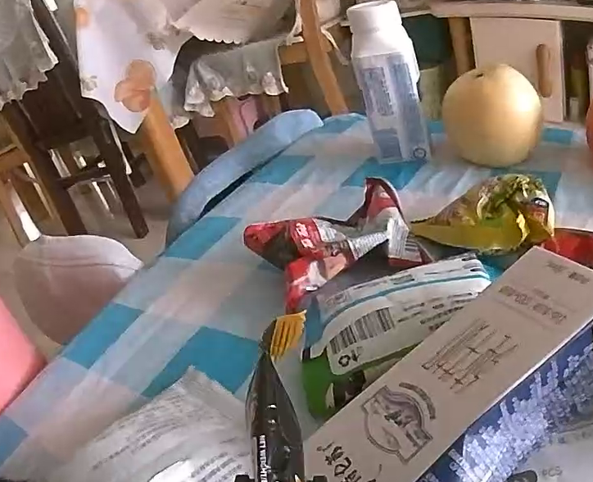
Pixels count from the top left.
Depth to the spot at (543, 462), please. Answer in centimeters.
Approximately 14.7 centimetres
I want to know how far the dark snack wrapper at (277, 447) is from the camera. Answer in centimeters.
Approximately 11.4 centimetres
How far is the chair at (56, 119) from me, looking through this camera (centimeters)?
Approximately 140.1 centimetres
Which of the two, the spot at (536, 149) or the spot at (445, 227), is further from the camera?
The spot at (536, 149)
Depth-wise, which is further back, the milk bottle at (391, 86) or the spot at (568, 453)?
The milk bottle at (391, 86)
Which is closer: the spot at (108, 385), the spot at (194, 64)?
The spot at (108, 385)
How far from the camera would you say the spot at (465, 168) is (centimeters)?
Approximately 38.1 centimetres
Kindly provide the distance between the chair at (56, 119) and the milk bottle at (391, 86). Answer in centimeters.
Approximately 132.4 centimetres
